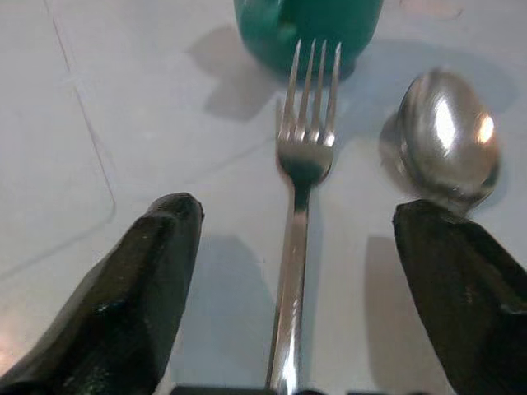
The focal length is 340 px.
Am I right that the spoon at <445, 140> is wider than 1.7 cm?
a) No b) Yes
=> b
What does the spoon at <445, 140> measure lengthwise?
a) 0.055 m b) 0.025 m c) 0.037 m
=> a
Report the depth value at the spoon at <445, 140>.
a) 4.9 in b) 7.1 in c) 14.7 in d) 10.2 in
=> a
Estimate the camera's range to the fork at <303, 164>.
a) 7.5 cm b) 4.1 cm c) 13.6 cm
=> c
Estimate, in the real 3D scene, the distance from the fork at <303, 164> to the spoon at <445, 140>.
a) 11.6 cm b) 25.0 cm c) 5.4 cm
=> c
